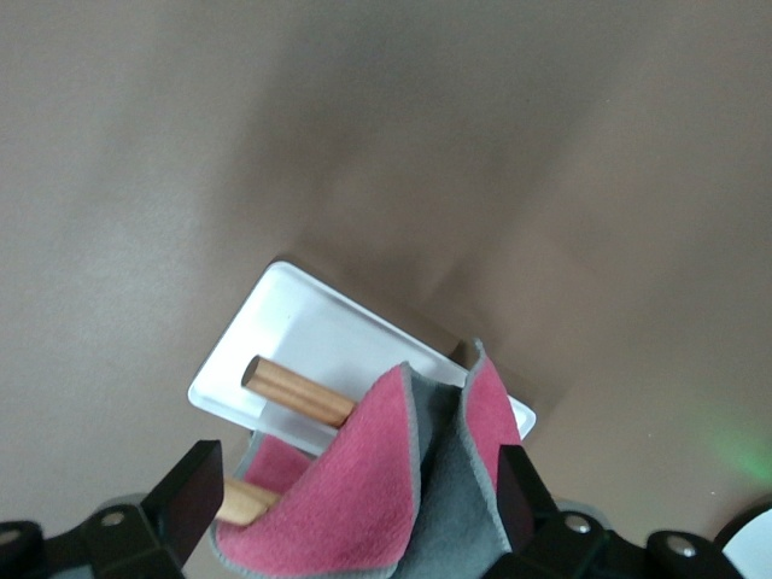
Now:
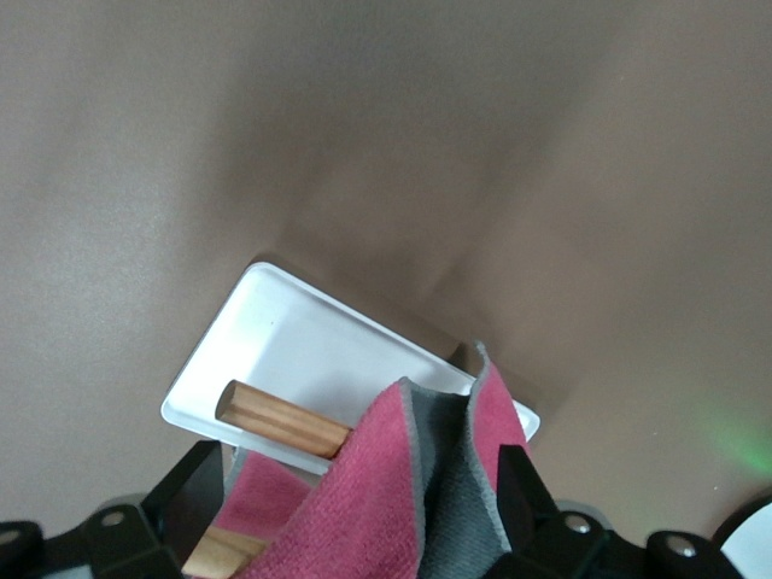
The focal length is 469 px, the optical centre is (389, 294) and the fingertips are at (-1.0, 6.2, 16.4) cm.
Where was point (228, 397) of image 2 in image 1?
[252, 369]
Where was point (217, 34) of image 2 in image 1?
[248, 63]
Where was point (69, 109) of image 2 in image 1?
[122, 126]
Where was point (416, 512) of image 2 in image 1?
[413, 476]
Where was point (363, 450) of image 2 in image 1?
[367, 420]
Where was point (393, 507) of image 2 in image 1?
[393, 471]
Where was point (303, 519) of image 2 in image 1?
[313, 475]
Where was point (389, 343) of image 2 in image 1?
[394, 339]
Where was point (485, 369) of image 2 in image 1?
[480, 361]
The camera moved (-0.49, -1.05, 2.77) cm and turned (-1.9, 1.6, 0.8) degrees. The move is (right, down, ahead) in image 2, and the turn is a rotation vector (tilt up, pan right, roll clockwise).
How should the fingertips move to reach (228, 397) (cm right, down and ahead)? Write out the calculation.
Same point in image 1: (252, 369)
Lens distortion: small
Without the rotation = (252, 369) rotated by (1.9, -1.6, -0.8) degrees = (239, 356)
Parallax in y = 356 - 397 = -41 px
Pixels from centre = 356 - 294 = 62 px
Depth = (focal length * move down - pixels from centre * move ahead) / parallax = (469 * (-1.05) - 62 * 2.77) / (-41) = (-492.45 - 171.74) / (-41) = -664.19 / (-41) = 16.2 cm
Right of the camera = (x - centre x) * depth / focal length = (228 - 389) * 16.2 / 469 = -5.6 cm
Down from the camera = (y - centre y) * depth / focal length = (397 - 294) * 16.2 / 469 = 3.6 cm
From the fingertips = (right, down, depth) - fingertips = (-5.6, 3.6, 16.2) - (-1.0, 6.2, 16.4) = (-4.6, -2.6, -0.2) cm
Between the fingers? no
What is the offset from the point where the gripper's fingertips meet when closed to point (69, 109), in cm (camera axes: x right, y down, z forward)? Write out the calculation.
Same point in image 1: (122, 126)
Lens distortion: small
Without the rotation = (122, 126) rotated by (1.9, -1.6, -0.8) degrees = (98, 109)
Parallax in x = 98 - 69 = 29 px
Pixels from centre = 98 - 389 = -291 px
Depth = (focal length * move right - pixels from centre * move ahead) / parallax = (469 * (-0.49) - (-291) * 2.77) / 29 = (-229.81 - (-806.07)) / 29 = 576.26 / 29 = 19.9 cm
Right of the camera ≈ -13.8 cm
Down from the camera ≈ -8.0 cm
From the fingertips = (right, down, depth) - fingertips = (-13.8, -8.0, 19.9) - (-1.0, 6.2, 16.4) = (-12.8, -14.2, 3.5) cm
Between the fingers? no
